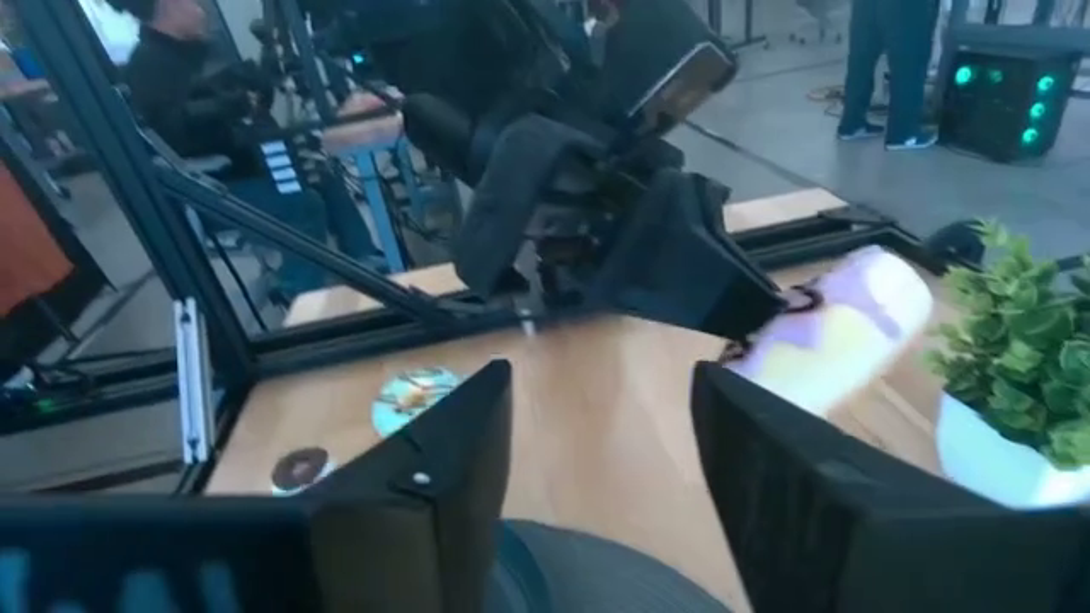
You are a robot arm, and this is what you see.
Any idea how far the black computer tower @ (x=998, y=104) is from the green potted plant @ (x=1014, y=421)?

That's roughly 370.4 cm.

